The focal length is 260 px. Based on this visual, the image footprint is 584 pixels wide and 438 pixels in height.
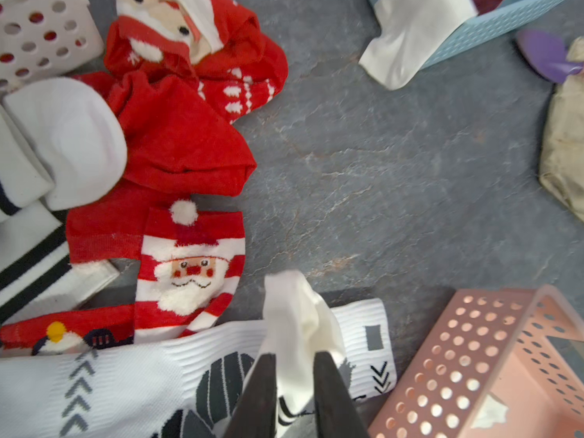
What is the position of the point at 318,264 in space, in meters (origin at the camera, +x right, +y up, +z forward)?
(0.026, -0.041, 0.251)

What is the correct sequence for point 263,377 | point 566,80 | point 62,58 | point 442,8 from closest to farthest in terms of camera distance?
point 263,377 → point 62,58 → point 442,8 → point 566,80

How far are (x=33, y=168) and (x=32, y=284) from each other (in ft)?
0.255

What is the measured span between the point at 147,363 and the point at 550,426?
1.403 feet

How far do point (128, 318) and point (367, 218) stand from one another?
0.222 metres

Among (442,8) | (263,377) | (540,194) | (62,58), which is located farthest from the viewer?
(540,194)

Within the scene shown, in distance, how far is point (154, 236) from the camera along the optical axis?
200 mm

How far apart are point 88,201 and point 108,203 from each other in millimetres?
13

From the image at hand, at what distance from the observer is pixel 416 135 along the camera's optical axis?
0.991ft

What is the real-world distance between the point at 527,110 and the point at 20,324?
0.567m

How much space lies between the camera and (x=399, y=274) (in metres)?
0.274

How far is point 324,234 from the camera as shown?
0.256 m

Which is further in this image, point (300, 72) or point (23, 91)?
point (300, 72)

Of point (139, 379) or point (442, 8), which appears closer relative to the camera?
point (139, 379)

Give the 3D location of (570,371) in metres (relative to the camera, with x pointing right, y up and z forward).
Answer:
(0.269, -0.138, 0.256)

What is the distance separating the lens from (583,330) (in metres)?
0.219

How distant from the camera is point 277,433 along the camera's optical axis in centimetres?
22.5

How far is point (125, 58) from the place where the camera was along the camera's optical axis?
0.214m

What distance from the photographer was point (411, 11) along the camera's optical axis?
0.247 m

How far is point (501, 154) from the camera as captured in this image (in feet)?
1.099

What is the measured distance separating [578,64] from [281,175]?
0.462 m

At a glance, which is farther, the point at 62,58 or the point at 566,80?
the point at 566,80

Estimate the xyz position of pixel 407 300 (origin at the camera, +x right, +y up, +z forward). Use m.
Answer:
(0.118, -0.079, 0.272)
